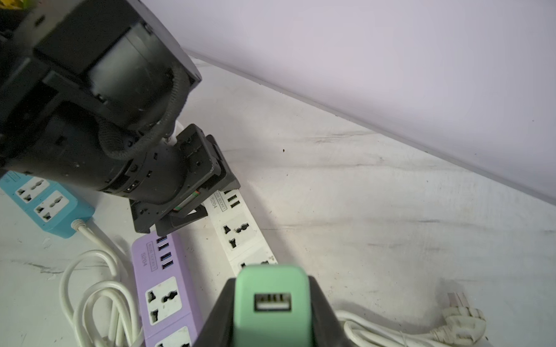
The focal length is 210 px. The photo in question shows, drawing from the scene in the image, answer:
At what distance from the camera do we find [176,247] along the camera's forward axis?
26.0 centimetres

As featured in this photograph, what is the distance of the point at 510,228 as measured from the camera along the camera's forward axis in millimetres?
303

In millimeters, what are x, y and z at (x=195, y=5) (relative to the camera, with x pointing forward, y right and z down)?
(430, -175, -330)

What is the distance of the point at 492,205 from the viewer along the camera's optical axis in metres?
0.32

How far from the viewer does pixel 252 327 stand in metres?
0.07

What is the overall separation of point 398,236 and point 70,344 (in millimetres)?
420

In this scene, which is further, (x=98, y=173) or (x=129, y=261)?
(x=129, y=261)

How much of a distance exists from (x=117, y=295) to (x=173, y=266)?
68mm

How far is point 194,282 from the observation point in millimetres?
265

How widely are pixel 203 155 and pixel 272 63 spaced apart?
306 mm

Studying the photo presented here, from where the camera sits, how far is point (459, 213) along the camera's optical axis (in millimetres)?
313

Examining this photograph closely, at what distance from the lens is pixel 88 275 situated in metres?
0.27

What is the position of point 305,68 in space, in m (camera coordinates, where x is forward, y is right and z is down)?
(0.402, 0.052, -0.187)

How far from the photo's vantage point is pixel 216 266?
27.4 cm

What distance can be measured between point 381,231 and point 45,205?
18.59 inches

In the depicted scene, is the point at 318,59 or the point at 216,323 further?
the point at 318,59

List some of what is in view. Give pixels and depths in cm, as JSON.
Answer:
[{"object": "blue strip", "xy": [46, 202], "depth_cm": 28.4}, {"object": "green plug", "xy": [270, 311], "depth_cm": 7.4}]
